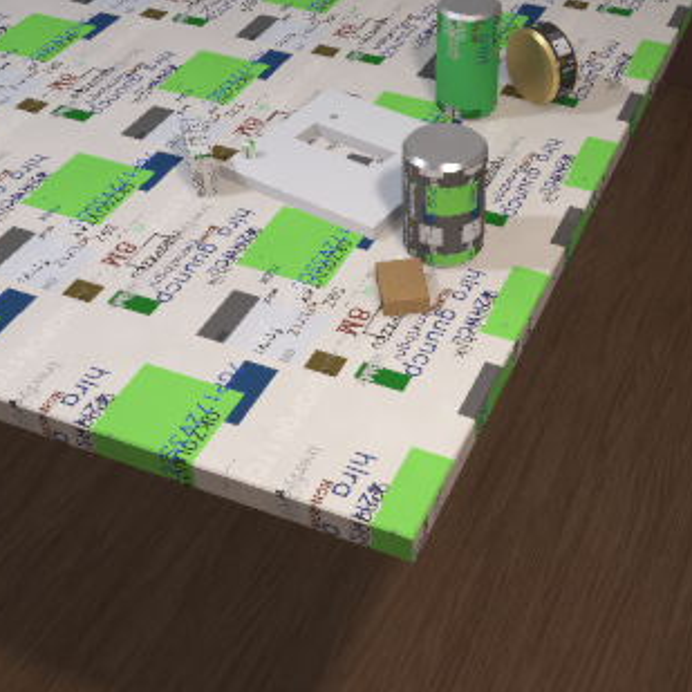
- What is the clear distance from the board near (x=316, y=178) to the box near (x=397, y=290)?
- 5cm
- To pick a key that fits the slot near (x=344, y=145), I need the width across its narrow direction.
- 4cm
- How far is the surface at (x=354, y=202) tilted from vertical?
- 90 deg
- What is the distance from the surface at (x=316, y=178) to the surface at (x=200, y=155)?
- 11cm
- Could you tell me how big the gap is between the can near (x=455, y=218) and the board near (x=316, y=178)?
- 2cm
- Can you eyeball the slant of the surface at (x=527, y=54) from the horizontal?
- 90 deg
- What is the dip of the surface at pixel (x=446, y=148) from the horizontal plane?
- 0 deg
